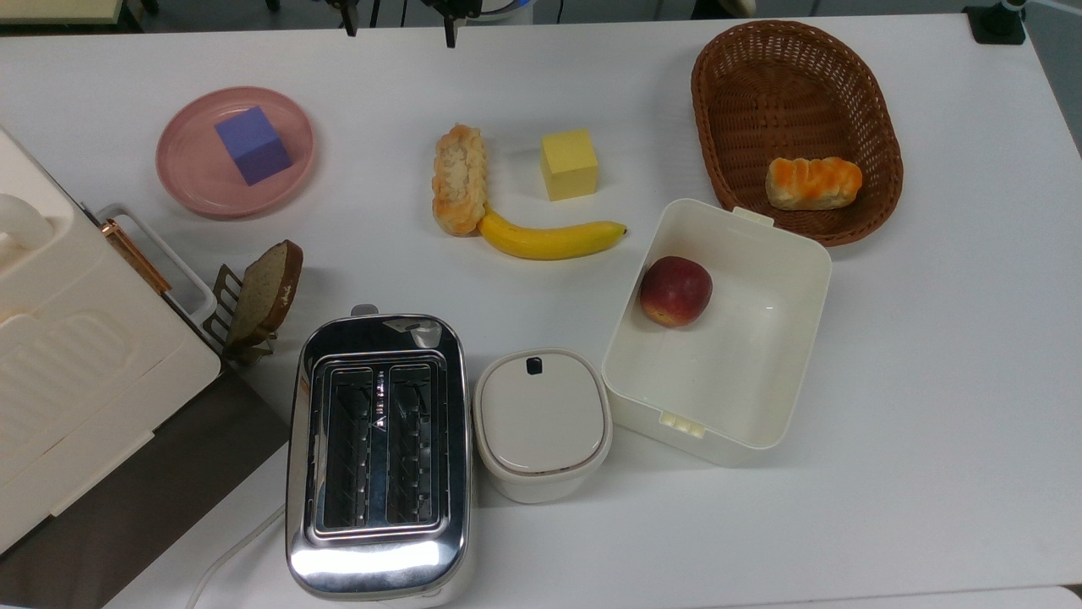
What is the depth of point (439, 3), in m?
0.64
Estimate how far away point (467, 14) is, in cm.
65.2
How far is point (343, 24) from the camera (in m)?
0.69
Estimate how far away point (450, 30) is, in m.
0.68
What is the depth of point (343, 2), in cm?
65.4
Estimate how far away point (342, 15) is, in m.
0.67
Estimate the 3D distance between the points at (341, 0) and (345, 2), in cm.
0.4
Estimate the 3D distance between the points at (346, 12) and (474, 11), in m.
0.12
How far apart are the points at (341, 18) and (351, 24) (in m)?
0.009
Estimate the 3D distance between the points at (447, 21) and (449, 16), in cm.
0.9
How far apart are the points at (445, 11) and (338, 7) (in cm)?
9.6
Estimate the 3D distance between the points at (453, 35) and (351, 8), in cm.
9.4
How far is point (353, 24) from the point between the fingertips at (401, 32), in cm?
4.3
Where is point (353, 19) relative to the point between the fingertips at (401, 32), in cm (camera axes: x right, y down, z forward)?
-4.1, -0.9, -1.0
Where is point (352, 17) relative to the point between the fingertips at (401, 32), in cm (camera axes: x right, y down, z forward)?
-4.1, -0.8, -1.5
